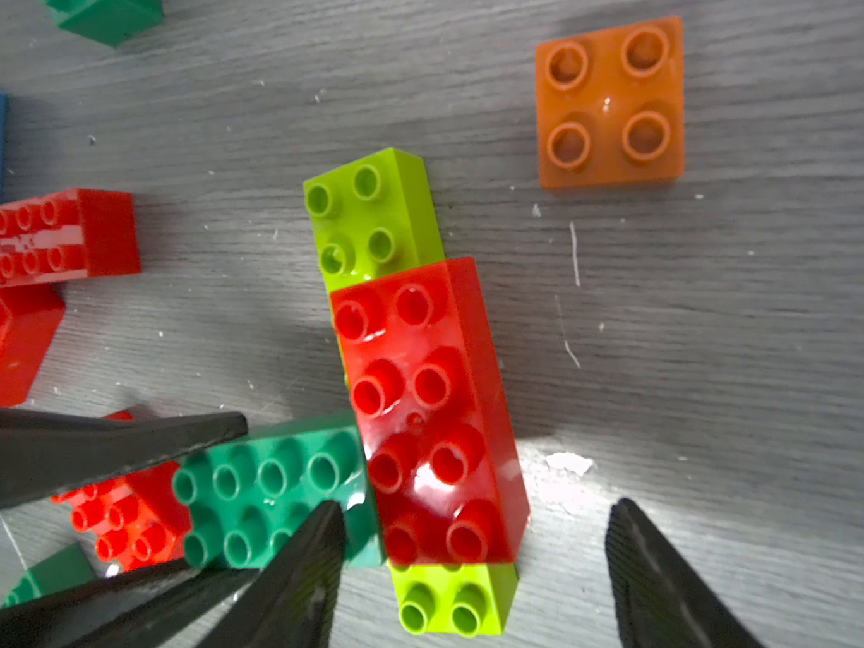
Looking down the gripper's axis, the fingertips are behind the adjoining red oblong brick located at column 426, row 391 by 1.4 cm.
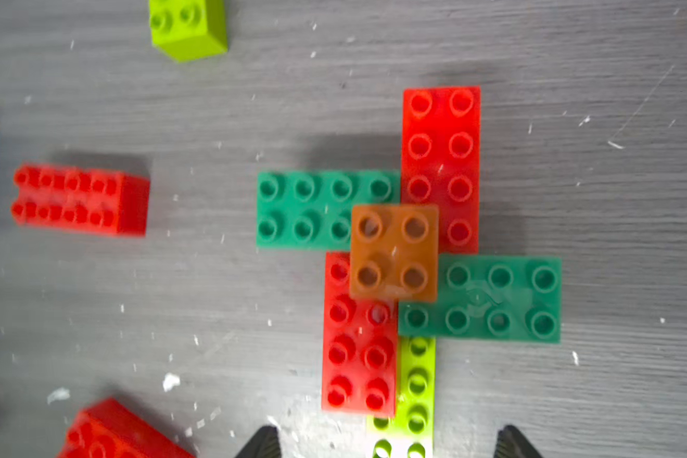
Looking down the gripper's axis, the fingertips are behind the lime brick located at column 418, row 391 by 5.0 cm.
